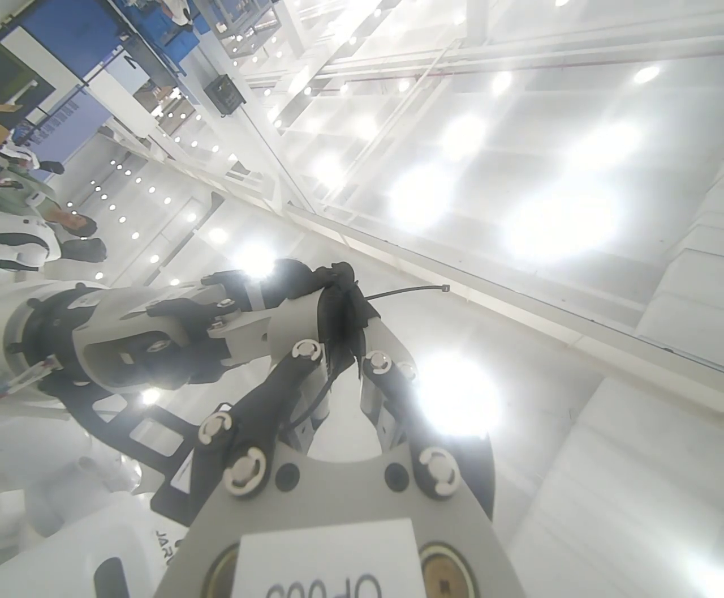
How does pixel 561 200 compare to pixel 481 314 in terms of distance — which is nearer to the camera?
pixel 561 200

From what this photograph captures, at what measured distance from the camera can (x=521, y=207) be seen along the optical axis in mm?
3884

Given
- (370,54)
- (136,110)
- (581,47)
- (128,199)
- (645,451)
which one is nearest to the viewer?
(645,451)

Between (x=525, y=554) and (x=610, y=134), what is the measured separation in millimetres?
5944

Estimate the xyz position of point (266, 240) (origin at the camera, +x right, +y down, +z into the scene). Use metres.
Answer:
(-1.979, -1.355, 6.063)

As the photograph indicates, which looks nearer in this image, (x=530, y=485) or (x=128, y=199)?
(x=530, y=485)

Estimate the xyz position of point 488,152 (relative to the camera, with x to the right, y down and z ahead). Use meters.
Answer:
(2.299, -2.369, 4.136)

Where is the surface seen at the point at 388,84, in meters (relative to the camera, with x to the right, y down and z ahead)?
(0.839, -4.383, 5.207)

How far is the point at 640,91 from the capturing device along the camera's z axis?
328.1cm

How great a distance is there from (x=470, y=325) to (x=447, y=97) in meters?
4.17

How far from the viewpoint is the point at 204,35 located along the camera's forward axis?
154.27 inches

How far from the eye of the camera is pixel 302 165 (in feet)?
19.88

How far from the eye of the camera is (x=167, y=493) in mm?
146

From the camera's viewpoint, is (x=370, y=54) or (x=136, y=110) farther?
(x=370, y=54)

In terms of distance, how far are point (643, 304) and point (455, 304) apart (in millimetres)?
2420

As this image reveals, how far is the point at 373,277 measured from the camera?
5.46 m

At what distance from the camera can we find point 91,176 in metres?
5.67

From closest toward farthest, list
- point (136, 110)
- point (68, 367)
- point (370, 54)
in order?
point (68, 367), point (136, 110), point (370, 54)

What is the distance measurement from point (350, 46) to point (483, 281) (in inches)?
230.47

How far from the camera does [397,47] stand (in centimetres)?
503.8

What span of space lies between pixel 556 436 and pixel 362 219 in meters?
5.04

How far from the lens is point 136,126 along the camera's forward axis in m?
4.88

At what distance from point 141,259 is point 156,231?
73.9 centimetres
